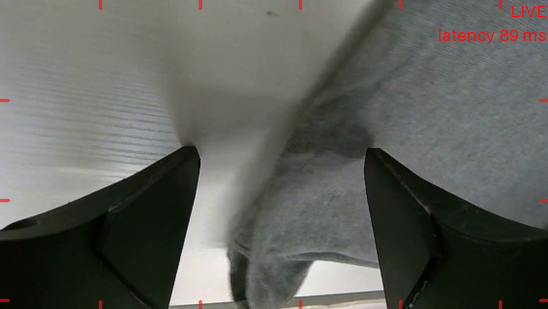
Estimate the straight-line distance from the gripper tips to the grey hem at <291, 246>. 7.3cm
